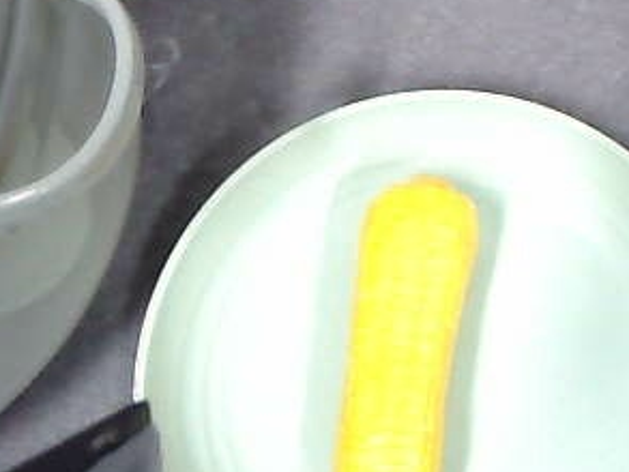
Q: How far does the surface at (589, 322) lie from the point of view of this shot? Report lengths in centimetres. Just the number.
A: 33.2
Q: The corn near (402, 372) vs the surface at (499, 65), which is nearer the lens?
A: corn near (402, 372)
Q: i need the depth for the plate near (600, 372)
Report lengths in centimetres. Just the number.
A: 32.7
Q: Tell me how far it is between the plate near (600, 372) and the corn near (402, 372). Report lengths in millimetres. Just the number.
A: 75
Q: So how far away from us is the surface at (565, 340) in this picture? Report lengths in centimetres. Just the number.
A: 33.2
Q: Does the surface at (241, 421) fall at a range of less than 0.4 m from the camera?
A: Yep
